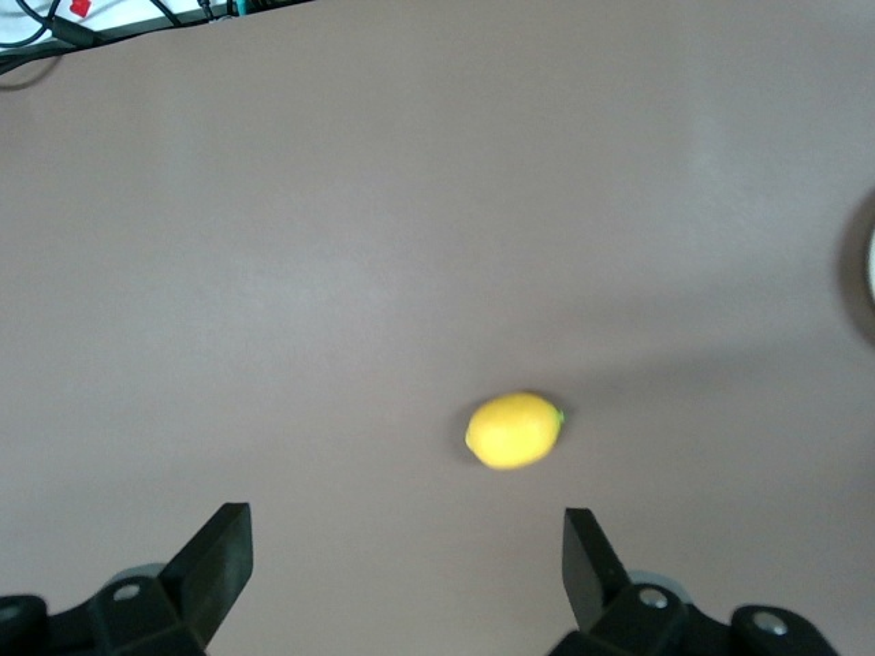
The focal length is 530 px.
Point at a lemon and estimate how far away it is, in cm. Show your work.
Pixel: (512, 429)
Endpoints: (482, 461), (544, 399)
Apparent span = sqrt((544 - 482)^2 + (461 - 399)^2) = 88 px
True span: about 8.1 cm
Depth = focal length * true span / apparent span = 530 * 8.1 / 88 = 48.8 cm
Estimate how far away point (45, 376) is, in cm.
55.5
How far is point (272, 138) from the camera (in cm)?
52.4
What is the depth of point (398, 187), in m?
0.518
